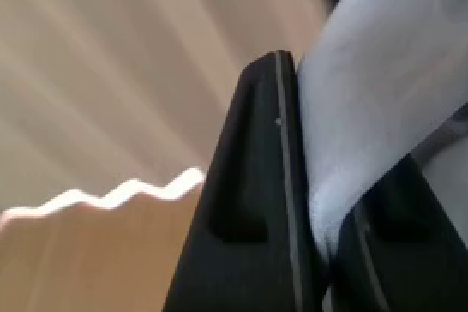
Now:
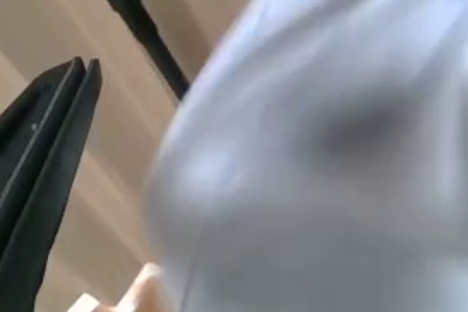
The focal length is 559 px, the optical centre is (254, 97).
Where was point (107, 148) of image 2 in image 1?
[241, 43]
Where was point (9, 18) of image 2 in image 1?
out of view
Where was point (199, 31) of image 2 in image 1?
out of view
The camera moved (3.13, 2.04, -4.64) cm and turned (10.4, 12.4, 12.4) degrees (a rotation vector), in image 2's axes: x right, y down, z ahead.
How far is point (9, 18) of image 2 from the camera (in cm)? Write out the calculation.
Match in image 1: out of view, so can't triangulate
Depth ≈ 79.4 cm
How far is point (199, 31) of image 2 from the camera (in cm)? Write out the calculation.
Match in image 1: out of view, so can't triangulate
Depth ≈ 93.0 cm
